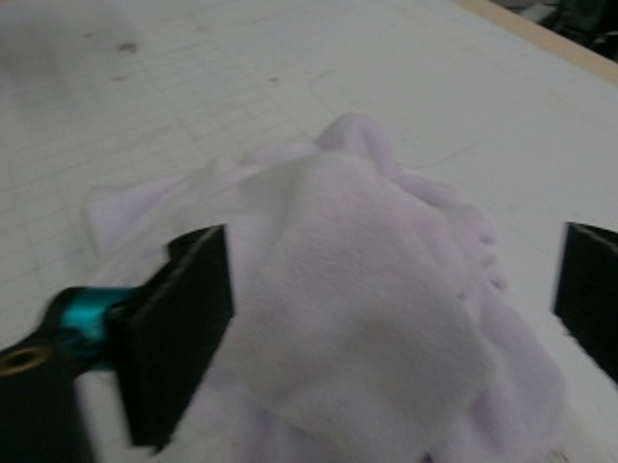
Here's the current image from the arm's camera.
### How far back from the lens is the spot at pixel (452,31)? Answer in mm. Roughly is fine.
413 mm

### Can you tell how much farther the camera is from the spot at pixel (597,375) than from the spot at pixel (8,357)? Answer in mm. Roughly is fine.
128 mm

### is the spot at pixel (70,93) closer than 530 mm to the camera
Yes

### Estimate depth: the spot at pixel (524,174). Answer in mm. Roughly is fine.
278 mm

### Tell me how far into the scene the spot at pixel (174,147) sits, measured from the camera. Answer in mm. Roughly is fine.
315 mm

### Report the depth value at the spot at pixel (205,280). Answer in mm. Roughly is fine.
87 mm

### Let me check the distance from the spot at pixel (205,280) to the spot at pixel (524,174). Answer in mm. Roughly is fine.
261 mm

